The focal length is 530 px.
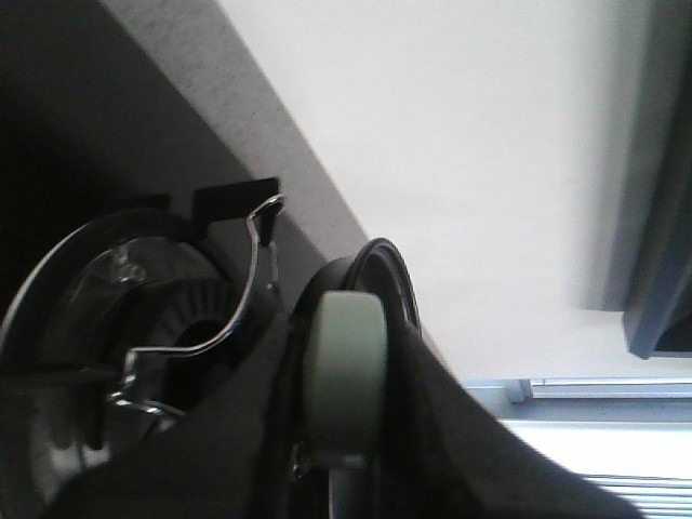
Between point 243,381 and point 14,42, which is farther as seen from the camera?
point 14,42

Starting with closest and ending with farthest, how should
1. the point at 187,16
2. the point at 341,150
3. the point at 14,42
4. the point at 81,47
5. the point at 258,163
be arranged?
the point at 14,42, the point at 81,47, the point at 187,16, the point at 258,163, the point at 341,150

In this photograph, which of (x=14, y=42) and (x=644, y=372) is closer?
(x=14, y=42)

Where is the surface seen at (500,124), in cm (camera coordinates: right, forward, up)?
(13.4, 46.4, 9.7)

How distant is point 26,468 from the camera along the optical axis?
182 mm

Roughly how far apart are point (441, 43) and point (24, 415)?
0.34m

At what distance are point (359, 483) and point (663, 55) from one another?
1.292ft

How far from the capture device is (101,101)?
0.26 m

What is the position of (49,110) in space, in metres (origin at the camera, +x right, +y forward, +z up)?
(-0.125, 0.225, 0.053)

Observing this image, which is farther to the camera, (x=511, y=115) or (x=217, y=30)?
(x=511, y=115)

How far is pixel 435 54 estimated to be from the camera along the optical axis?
40.3 centimetres

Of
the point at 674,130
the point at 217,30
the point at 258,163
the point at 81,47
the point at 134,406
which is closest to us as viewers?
the point at 134,406

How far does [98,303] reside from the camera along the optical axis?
0.22m

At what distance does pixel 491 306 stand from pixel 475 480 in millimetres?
798

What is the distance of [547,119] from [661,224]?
172 millimetres

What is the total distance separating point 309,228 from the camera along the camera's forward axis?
48.4 cm

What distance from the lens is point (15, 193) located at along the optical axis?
204 millimetres

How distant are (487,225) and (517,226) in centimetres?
3.4

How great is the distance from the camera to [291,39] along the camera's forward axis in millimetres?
403

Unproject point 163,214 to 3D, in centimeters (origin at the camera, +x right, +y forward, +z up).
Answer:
(-9.0, 26.0, 1.0)

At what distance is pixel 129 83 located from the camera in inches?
10.88

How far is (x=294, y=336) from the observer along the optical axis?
114 mm

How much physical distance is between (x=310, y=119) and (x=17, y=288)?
32.0 centimetres
